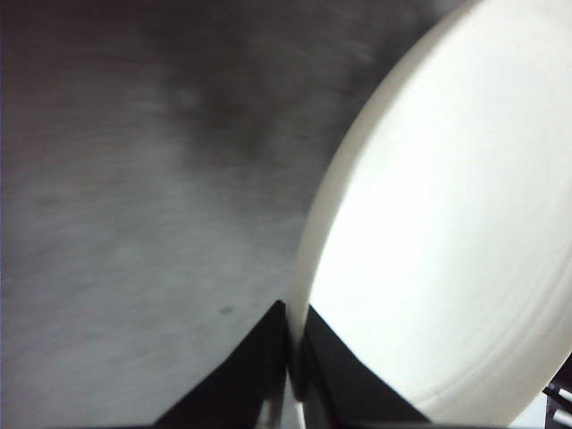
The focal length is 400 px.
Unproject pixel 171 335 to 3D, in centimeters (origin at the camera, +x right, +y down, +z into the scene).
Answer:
(-7.5, 7.4, 25.0)

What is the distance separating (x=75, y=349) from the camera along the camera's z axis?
221 mm

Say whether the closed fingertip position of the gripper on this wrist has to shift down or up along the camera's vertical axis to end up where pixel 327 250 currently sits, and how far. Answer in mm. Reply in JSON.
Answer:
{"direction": "up", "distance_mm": 19}

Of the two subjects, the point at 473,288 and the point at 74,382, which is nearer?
the point at 473,288

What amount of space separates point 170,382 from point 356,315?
17.1 cm

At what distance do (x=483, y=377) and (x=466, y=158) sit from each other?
0.453ft

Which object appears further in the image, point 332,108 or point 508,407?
point 332,108

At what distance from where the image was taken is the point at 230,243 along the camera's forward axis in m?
0.256

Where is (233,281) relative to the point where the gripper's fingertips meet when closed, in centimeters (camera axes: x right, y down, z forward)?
(-3.9, 1.4, 14.1)

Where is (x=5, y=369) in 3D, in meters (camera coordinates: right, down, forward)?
(-0.143, 0.077, 0.202)

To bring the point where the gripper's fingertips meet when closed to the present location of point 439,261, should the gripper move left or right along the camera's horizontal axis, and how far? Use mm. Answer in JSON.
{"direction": "right", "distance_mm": 56}

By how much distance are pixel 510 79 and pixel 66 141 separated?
0.622 feet

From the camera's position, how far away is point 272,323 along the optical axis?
0.347ft

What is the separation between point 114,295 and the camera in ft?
0.740

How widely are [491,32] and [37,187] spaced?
0.198 meters

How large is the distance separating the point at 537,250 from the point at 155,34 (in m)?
0.223

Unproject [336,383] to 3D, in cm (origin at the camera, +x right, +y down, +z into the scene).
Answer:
(0.8, 3.2, 7.8)

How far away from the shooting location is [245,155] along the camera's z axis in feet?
0.807

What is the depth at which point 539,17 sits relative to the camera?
12.2cm

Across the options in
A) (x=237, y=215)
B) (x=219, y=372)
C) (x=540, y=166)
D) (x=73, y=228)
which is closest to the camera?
(x=219, y=372)

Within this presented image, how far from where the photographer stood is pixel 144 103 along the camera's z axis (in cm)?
20.9

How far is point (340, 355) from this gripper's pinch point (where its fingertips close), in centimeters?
3.6

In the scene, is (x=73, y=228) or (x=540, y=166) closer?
(x=540, y=166)

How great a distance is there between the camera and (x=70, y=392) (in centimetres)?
22.2

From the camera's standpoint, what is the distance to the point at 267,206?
0.263 meters

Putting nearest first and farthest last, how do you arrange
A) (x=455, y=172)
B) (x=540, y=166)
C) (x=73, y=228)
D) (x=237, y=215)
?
1. (x=455, y=172)
2. (x=540, y=166)
3. (x=73, y=228)
4. (x=237, y=215)

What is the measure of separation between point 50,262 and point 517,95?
0.716 ft
